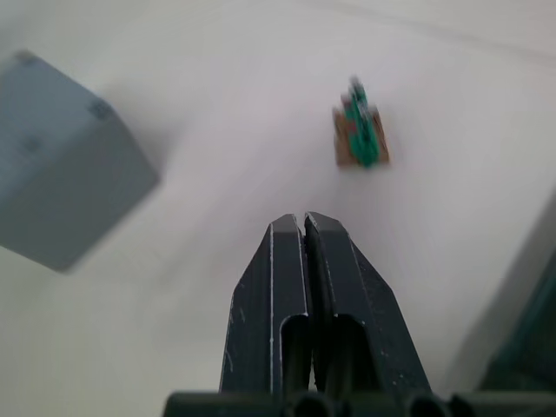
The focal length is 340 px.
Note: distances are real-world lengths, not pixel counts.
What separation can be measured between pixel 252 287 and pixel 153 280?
0.366ft

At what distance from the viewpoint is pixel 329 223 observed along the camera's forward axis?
85 millimetres

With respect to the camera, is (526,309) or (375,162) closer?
(526,309)

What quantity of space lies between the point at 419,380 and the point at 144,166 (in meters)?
0.16

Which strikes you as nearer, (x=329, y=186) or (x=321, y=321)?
(x=321, y=321)

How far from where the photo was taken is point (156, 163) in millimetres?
200

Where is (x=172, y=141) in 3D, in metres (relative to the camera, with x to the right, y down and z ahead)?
(-0.063, -0.039, 0.206)

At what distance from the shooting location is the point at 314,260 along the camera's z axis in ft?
0.25

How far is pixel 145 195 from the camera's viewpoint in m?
0.19

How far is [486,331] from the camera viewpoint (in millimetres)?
129

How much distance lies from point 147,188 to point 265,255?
136 millimetres

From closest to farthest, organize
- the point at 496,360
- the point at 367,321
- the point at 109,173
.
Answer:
the point at 367,321 < the point at 496,360 < the point at 109,173

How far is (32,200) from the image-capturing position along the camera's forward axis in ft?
0.46

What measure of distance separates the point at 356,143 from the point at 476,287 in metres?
0.09

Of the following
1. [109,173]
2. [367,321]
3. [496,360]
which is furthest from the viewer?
[109,173]

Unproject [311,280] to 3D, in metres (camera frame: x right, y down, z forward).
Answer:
(0.008, 0.017, 0.075)

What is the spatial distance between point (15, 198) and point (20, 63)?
8.4 centimetres

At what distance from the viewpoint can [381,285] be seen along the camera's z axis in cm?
7.0

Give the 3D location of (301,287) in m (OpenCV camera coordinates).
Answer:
(0.005, 0.016, 0.066)

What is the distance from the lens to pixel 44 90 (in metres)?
0.16

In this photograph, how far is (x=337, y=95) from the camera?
0.662ft
